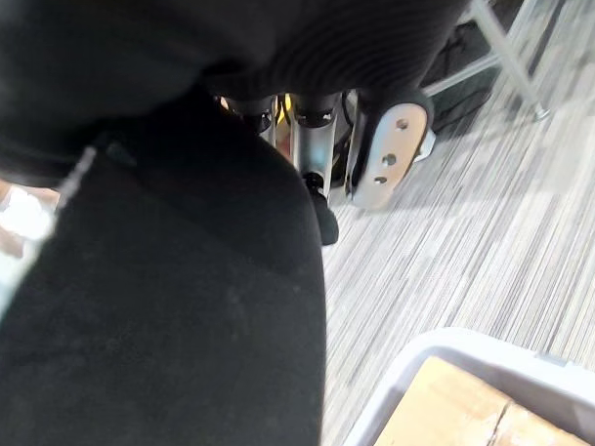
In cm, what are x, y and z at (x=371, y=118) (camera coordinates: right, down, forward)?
(2.0, -2.9, 8.3)

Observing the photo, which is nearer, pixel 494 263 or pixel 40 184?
pixel 40 184

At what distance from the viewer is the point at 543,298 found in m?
0.721

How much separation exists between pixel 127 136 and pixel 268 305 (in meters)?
0.044

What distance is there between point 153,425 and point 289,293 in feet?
0.113

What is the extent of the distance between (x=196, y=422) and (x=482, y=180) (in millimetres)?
1318

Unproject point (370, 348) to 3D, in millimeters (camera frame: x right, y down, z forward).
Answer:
(253, 434, 1003)

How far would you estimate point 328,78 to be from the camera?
0.069 meters

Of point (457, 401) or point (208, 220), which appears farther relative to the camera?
point (457, 401)

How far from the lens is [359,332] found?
1.095m

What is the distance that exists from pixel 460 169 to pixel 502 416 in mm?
1252

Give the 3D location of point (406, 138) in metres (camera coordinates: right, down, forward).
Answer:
(0.032, -0.024, 0.088)

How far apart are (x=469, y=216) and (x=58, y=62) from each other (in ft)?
3.973

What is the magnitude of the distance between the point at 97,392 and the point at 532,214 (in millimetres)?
1114

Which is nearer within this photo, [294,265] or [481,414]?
[294,265]

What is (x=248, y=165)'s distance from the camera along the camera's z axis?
7.1cm

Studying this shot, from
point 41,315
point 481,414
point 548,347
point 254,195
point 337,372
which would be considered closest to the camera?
point 41,315

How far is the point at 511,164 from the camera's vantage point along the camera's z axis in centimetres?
108.1

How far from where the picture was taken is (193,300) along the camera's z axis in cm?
5.3

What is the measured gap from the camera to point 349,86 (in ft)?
0.242

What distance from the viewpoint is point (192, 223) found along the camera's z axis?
0.058 metres

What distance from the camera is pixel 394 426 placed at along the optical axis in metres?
0.264

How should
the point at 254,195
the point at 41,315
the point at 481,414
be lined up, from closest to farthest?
the point at 41,315 < the point at 254,195 < the point at 481,414
